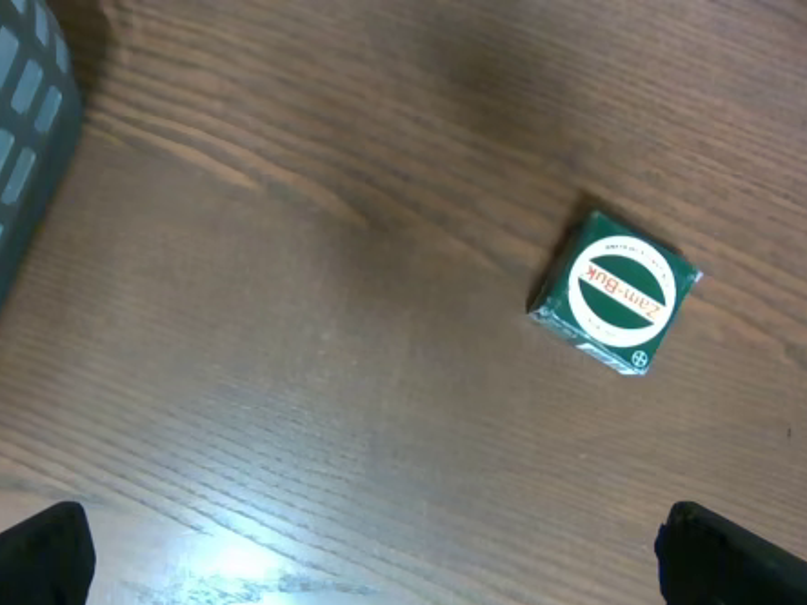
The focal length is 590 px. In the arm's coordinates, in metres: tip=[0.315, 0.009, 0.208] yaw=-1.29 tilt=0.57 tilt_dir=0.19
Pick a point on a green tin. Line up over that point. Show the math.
Green tin: pixel (617, 287)
Spot straight below the gripper: (341, 436)
Error right in the picture ≈ 0.136 m
Error up in the picture ≈ 0.077 m
Picture right, in the arm's axes = (cos(yaw), sin(yaw)) = (cos(-1.29), sin(-1.29)) = (0.277, -0.961)
Picture up, in the arm's axes = (-sin(yaw), cos(yaw)) = (0.961, 0.277)
Move = error right × picture right + error up × picture up = 0.136 × (0.277, -0.961) + 0.077 × (0.961, 0.277) = (0.112, -0.109) m
New position = tip + move = (0.315, 0.009) + (0.112, -0.109) = (0.427, -0.100) m
Distance to move = √(0.112² + (-0.109)²) = 0.156 m
Lined up to begin with (within 0.02 m)? 0.156 ≥ 0.02, so no
